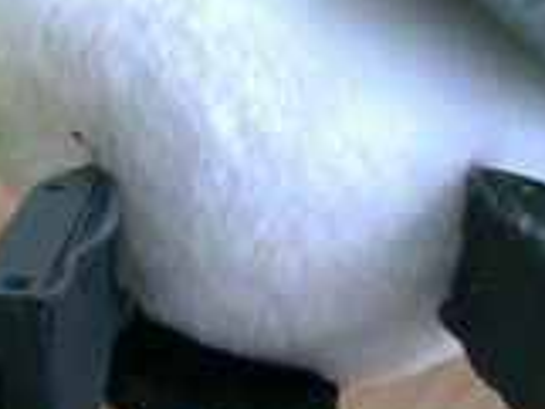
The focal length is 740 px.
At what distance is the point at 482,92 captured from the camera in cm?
10.7

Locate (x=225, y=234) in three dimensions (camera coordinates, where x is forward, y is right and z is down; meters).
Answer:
(0.106, -0.007, 0.004)

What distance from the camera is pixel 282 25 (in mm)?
101

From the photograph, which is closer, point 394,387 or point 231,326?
point 231,326

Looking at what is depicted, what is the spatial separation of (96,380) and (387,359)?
5.0cm

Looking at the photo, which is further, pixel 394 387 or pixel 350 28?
pixel 394 387

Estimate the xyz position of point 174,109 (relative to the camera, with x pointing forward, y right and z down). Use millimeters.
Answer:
(103, -14, -13)

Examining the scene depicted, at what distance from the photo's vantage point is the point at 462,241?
0.328 ft

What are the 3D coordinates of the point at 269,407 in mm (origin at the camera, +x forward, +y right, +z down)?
(113, -1, 31)

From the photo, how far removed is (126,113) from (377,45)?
0.120ft

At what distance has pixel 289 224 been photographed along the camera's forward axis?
0.11 metres

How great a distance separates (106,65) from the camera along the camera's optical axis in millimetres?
105

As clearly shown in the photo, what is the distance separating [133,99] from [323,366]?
5.2cm

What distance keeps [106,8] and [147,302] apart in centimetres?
4.4

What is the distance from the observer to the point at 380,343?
11.4cm

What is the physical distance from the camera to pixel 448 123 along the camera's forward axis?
0.349 ft

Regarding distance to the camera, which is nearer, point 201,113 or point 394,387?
point 201,113

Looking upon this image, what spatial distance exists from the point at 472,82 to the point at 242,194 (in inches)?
1.42

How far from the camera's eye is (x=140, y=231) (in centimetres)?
10.0

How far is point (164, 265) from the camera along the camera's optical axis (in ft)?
0.35
